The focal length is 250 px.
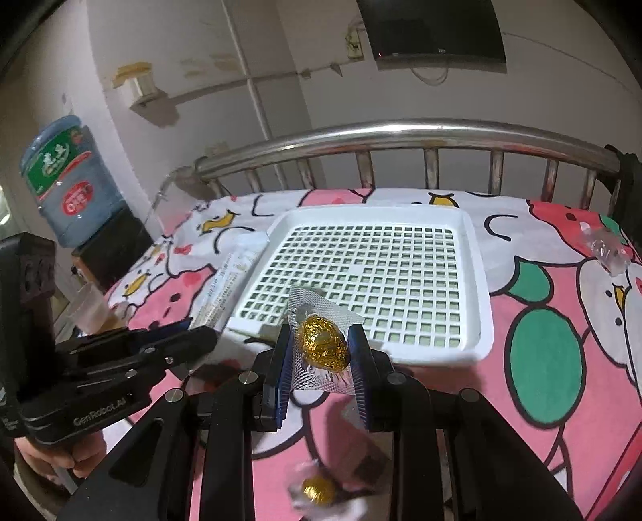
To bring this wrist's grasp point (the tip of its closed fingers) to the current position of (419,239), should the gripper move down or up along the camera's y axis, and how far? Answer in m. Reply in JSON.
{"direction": "up", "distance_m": 0.078}

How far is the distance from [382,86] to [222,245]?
4.249 ft

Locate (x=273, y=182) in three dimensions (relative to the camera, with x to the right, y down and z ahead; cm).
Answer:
(-21.6, -41.1, 113.1)

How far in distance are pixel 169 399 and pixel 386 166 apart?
1.587 m

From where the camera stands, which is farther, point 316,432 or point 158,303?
point 158,303

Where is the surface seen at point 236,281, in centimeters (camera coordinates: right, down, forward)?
(-6.1, 1.0, 17.4)

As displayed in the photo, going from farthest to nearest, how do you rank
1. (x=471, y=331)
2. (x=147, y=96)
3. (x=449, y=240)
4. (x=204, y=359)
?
(x=147, y=96) > (x=449, y=240) > (x=471, y=331) > (x=204, y=359)

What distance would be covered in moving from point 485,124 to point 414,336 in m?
0.409

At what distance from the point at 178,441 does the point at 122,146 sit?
0.719 metres

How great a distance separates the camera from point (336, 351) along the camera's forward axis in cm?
11.5

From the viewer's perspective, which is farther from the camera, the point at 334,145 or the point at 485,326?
the point at 334,145

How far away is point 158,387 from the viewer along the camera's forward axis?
249mm

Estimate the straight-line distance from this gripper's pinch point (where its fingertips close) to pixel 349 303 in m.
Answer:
0.154

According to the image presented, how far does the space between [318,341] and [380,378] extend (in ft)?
0.135

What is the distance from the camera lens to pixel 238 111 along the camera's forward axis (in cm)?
82.5

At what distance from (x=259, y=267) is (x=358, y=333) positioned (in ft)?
0.900

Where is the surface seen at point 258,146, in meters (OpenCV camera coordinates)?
(-0.137, -0.277, 0.505)

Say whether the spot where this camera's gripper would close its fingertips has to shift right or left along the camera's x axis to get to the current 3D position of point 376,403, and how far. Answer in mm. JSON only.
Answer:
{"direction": "right", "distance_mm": 18}

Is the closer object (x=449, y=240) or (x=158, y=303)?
(x=449, y=240)

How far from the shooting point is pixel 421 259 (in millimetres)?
301

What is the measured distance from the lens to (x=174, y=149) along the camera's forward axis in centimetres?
59.9

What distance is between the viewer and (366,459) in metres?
0.159

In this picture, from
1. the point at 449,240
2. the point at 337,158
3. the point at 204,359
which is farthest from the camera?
the point at 337,158

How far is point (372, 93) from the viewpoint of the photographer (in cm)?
114.2

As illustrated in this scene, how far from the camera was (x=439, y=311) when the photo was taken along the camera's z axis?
0.238m

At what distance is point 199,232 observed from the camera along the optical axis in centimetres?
52.8

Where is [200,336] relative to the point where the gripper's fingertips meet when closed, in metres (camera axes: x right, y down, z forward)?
(-0.077, 0.008, 0.012)
